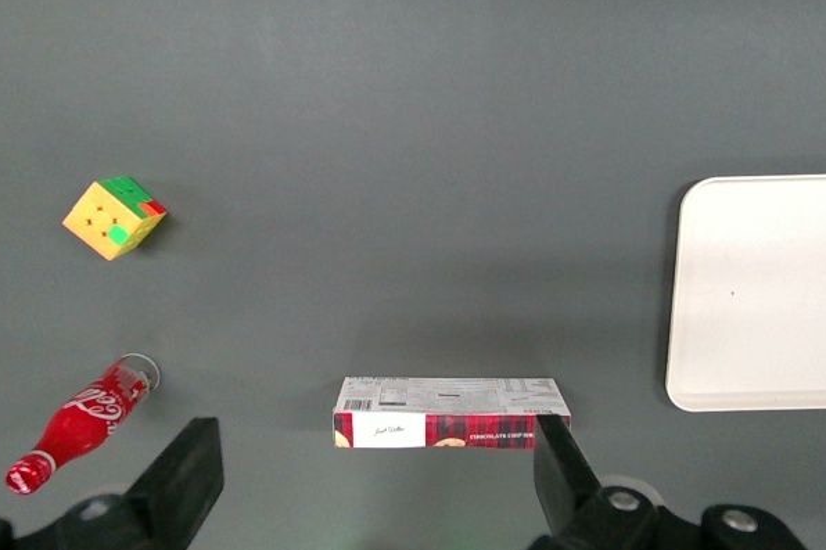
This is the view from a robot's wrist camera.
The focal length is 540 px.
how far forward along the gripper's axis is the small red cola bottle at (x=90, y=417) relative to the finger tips 30.6 centimetres
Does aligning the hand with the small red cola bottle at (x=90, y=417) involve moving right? no
